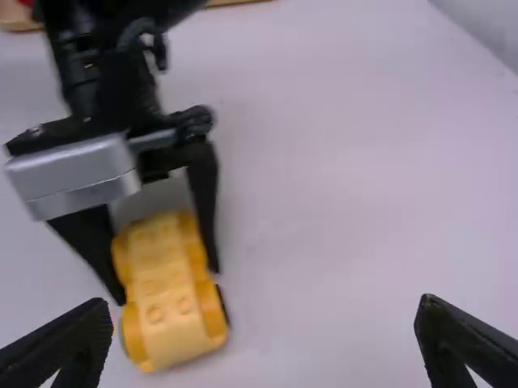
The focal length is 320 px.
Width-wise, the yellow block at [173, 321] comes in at 5 cm.
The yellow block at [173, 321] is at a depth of 17 cm.
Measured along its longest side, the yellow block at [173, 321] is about 9 cm.
